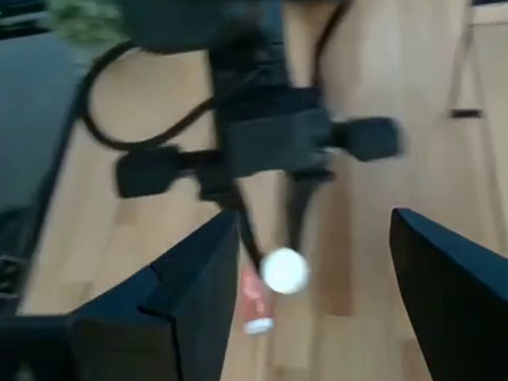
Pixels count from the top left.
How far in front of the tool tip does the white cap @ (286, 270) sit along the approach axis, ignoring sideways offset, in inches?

4.3

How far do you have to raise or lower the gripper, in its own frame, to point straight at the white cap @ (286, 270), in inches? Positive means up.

-3.7

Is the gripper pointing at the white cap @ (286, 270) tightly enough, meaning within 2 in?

no

